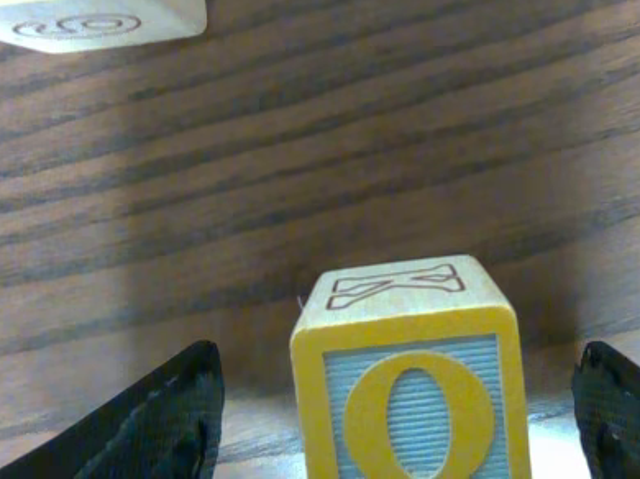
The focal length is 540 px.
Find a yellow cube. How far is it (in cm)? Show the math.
Pixel: (407, 353)
Endpoints: (296, 385), (521, 363)
Size in pixels = √((521 − 296)² + (385 − 363)²) = 226 px
True size ≈ 2.9 cm
Distance from the camera = focal length × true size ÷ size in pixels = 540 × 2.9 ÷ 226 = 6.9 cm
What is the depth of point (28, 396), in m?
0.099
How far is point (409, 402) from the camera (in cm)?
6.9
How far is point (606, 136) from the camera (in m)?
0.098
